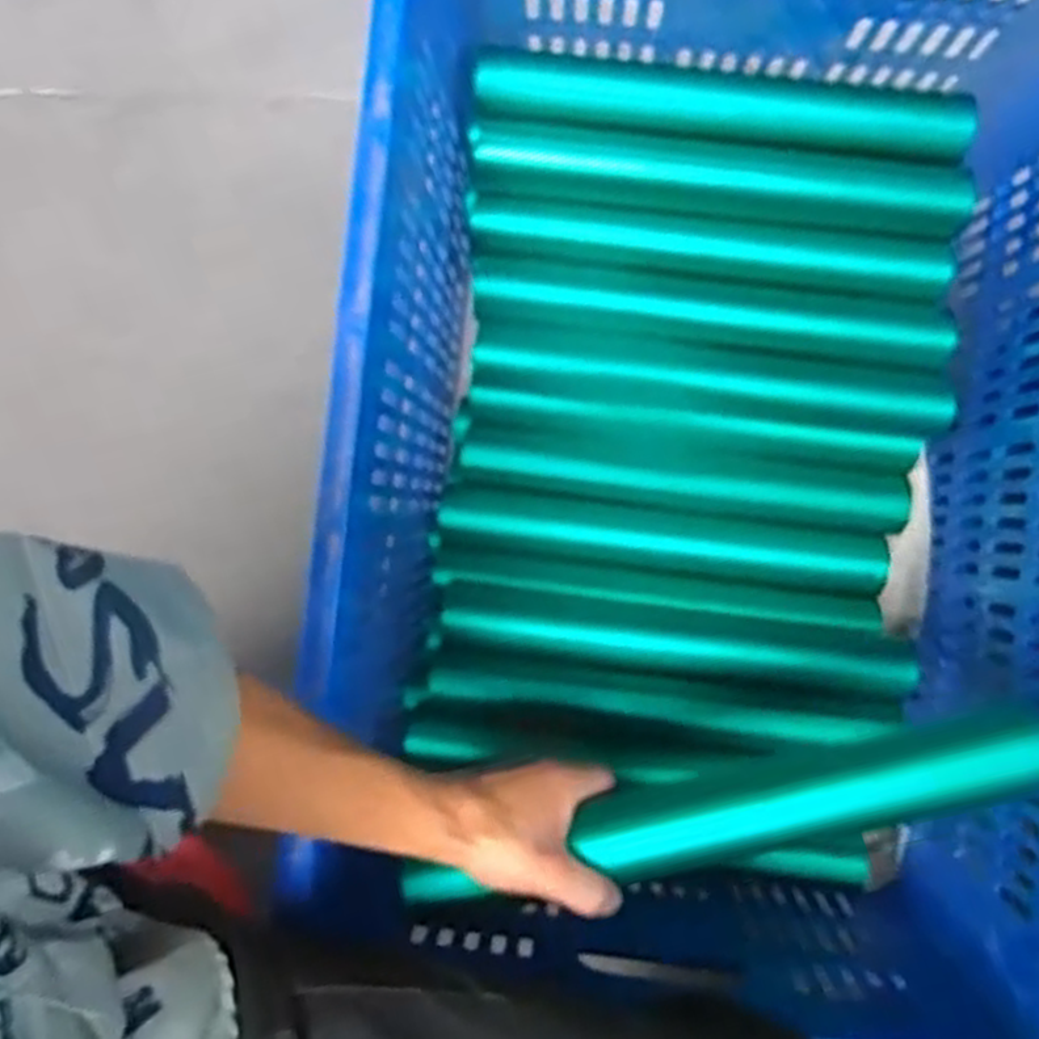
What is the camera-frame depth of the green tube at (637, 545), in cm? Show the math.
Edge pixels: (439, 511), (889, 569)
Actual span parallel to the image plane ~ 36.9 cm
Span in pixels = sqrt((889 - 439)**2 + (569 - 511)**2) = 454 px
Focal length ~ 980 px
Distance from the camera = focal length * actual span / span in pixels = 980 * 36.9 / 454 = 79.7 cm
